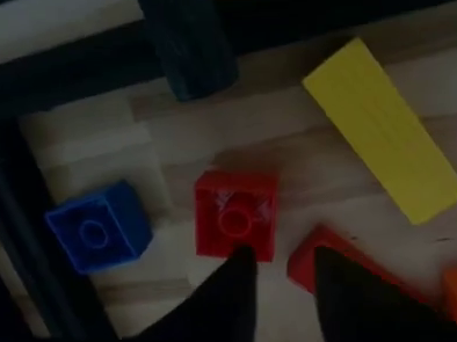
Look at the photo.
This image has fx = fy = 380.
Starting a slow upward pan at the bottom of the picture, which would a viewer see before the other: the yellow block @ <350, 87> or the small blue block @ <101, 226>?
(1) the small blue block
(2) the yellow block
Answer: 1
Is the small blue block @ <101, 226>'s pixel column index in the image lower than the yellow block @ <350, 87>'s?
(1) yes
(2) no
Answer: 1
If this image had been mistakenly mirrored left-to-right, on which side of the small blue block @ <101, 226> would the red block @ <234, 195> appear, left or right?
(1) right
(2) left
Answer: 2
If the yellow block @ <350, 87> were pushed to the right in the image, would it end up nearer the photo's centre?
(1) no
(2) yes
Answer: 1
